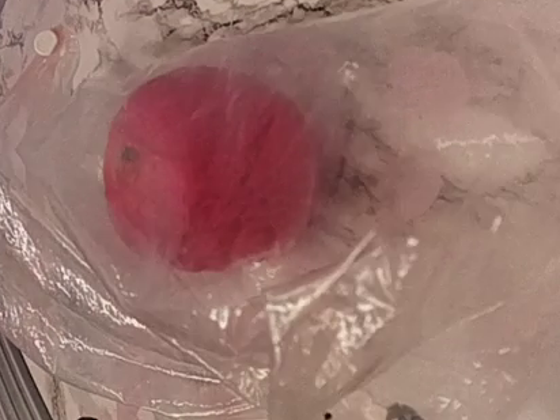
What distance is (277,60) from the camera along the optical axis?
201 millimetres

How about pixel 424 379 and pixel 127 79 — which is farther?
pixel 127 79

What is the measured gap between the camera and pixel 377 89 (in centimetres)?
17.0

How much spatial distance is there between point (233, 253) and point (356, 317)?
49 millimetres

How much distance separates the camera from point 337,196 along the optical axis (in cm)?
17.6

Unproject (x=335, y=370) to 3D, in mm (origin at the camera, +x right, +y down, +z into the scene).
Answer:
(21, 58, 164)

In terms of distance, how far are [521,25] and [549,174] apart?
0.168ft

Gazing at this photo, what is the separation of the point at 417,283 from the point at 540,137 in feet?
0.20

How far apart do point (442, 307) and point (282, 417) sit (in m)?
0.08

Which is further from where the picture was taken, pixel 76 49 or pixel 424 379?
pixel 76 49

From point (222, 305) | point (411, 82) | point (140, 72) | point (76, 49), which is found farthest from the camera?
point (76, 49)

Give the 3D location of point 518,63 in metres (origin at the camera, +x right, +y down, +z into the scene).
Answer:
(0.079, -0.047, 0.136)

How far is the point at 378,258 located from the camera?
16.1 centimetres

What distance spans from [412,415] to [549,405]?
0.154ft

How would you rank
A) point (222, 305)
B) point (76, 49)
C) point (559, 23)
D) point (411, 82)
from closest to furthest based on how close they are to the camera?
point (559, 23) → point (411, 82) → point (222, 305) → point (76, 49)

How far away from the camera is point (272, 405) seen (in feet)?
0.58

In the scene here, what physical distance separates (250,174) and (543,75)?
103mm

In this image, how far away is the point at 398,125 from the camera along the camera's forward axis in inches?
6.40

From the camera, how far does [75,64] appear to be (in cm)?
33.7

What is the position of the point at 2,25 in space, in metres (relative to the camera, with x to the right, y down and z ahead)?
(-0.378, -0.257, 0.531)

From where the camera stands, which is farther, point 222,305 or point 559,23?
point 222,305

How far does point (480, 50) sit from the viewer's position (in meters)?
0.14

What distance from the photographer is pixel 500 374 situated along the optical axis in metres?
0.13
